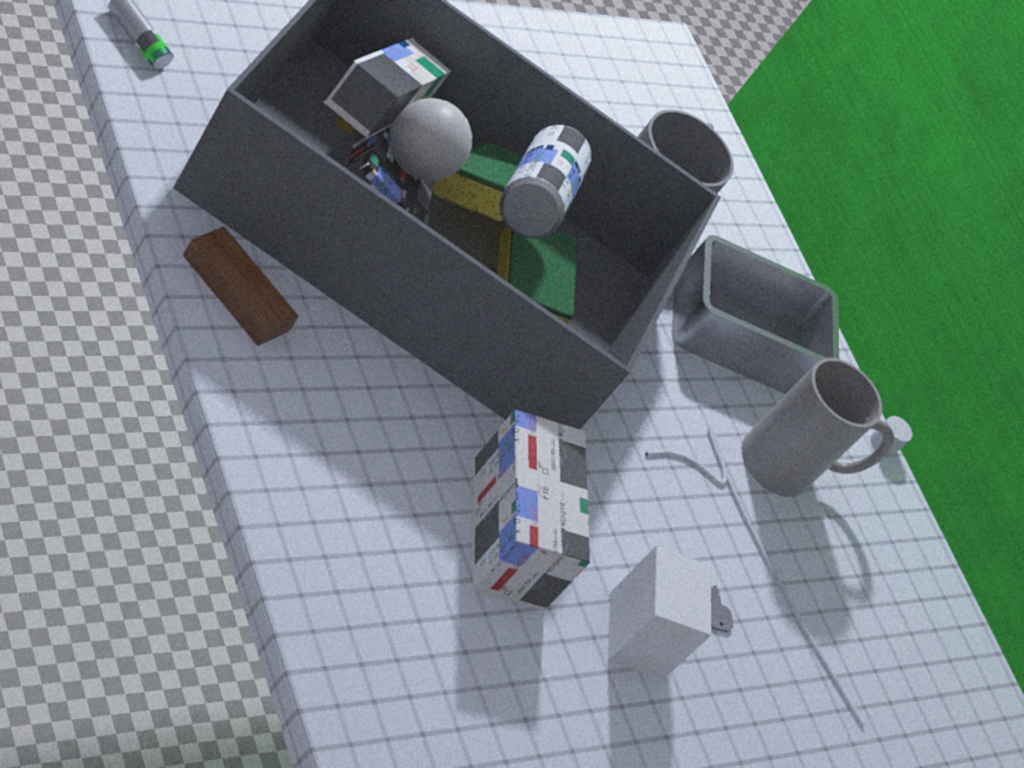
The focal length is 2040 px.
Euclidean the surface at 535,327–the mug @ 816,429:
0.27 metres
distance from the box @ 530,511 to the ball @ 431,139:
0.32 metres
the surface at 679,14 z-depth:
3.62 metres
